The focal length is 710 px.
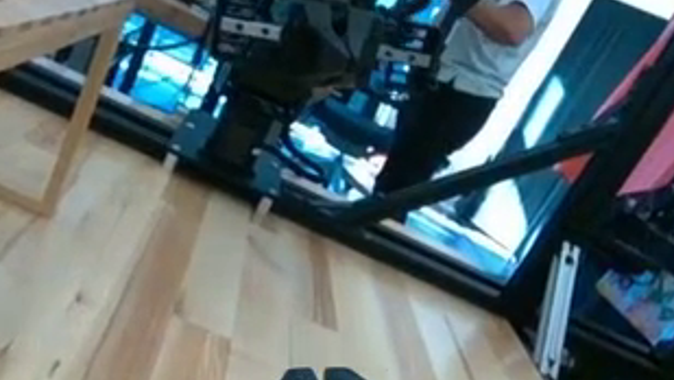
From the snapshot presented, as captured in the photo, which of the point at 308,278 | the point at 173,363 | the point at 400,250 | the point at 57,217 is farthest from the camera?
the point at 400,250

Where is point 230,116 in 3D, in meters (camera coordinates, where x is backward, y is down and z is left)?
(-0.743, -0.075, 0.113)

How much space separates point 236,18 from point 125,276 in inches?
8.74

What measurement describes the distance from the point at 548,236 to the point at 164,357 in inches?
20.50

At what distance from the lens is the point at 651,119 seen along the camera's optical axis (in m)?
0.765

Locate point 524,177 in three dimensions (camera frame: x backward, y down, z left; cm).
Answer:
(-84.2, -1.1, -21.1)

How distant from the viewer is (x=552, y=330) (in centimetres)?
76.0

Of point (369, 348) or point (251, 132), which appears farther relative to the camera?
point (251, 132)

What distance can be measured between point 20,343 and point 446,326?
18.52 inches

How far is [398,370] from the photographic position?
1.916ft

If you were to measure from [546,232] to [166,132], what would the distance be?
44.1 centimetres

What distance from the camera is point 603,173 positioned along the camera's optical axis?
78.9cm

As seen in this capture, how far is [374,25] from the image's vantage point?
0.606 meters

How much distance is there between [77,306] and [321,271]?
31.5 centimetres

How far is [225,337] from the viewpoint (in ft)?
1.617

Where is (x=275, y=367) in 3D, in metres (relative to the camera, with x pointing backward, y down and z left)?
(-0.489, 0.126, 0.043)

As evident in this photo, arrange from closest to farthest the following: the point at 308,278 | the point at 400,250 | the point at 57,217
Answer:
the point at 57,217, the point at 308,278, the point at 400,250

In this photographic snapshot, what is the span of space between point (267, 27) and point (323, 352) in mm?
260

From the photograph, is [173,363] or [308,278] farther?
[308,278]

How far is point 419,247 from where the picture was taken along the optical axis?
0.844 m

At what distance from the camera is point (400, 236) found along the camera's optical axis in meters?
0.837

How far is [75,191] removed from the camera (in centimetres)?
60.0

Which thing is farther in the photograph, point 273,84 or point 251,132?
point 251,132
